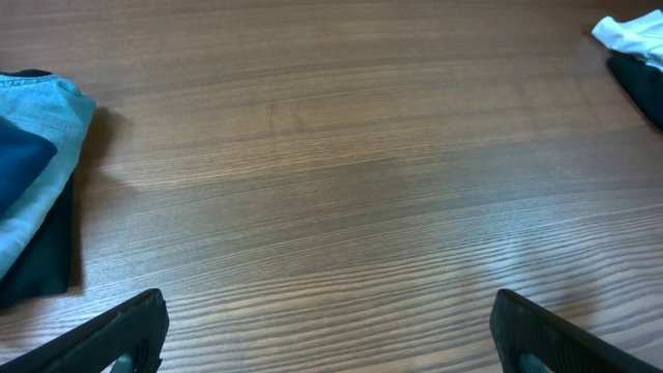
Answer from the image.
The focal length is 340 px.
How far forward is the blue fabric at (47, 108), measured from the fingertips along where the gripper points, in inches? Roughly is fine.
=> About 10 in along the axis.
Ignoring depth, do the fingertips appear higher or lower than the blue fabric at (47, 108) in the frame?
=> In the frame, the fingertips appear lower than the blue fabric at (47, 108).
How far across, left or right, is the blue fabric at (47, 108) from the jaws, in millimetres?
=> Approximately 278 mm left.
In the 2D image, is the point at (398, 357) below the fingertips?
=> Yes.
